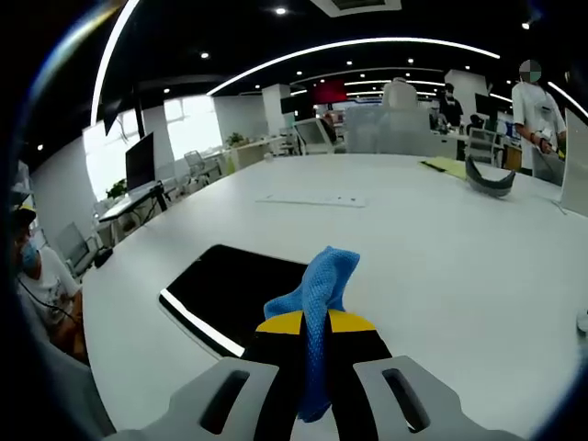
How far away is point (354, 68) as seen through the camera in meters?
4.274

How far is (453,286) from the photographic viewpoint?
0.592ft

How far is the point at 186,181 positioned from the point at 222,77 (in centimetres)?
277.2

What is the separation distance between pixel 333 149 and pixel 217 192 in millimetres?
1480

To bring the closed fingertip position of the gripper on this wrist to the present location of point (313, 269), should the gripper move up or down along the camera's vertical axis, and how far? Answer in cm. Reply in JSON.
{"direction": "up", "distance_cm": 2.8}

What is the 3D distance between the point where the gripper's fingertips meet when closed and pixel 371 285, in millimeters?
112

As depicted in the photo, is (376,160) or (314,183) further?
(376,160)

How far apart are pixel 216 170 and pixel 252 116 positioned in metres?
2.939

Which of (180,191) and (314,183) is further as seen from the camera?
(180,191)

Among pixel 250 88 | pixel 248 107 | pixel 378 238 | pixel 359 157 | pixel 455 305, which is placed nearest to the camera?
pixel 455 305

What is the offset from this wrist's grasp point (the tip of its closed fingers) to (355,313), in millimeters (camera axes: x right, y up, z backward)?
(39, -37, -59)

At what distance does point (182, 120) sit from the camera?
146.20 inches

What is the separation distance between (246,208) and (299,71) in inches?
229.34

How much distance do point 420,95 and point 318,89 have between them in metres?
4.749

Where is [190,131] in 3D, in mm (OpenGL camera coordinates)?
(-3066, 2485, -3995)

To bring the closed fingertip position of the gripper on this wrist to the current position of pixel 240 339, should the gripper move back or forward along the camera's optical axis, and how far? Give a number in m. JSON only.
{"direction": "forward", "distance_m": 0.041}

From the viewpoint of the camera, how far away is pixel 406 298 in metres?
0.188

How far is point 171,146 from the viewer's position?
3642 mm

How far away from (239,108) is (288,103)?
2860 millimetres

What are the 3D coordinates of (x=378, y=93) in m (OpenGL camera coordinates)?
(2.459, 4.556, -5.179)

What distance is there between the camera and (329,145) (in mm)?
1822

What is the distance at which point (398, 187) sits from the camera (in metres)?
0.463

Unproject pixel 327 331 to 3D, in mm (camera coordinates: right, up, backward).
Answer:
(10, -53, -88)

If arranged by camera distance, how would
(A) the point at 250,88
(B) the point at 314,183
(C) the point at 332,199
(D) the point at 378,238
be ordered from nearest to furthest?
(D) the point at 378,238, (C) the point at 332,199, (B) the point at 314,183, (A) the point at 250,88

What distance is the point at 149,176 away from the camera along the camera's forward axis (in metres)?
0.618

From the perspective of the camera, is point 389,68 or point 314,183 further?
point 389,68

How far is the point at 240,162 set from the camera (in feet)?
11.466
